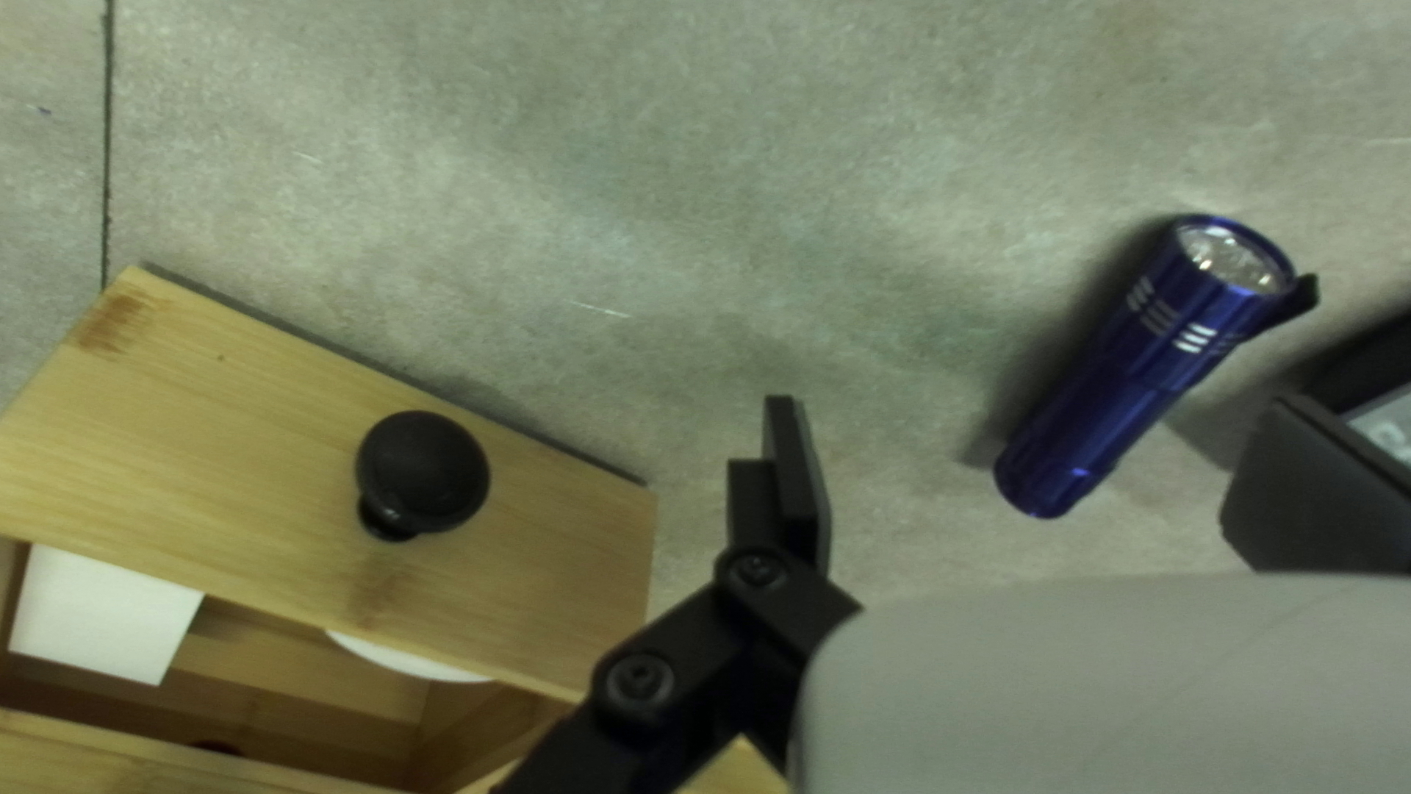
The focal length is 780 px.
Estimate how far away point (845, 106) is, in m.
0.154
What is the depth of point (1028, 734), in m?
0.066
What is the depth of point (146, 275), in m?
0.190
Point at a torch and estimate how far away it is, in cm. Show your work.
Location: (1125, 384)
Opposite edges: (994, 473), (1270, 242)
Size in pixels = √((1270 − 994)² + (473 − 242)²) = 360 px
Real size ≈ 8.5 cm
Distance from the camera = focal length × real size / size in pixels = 780 × 8.5 / 360 = 18.4 cm
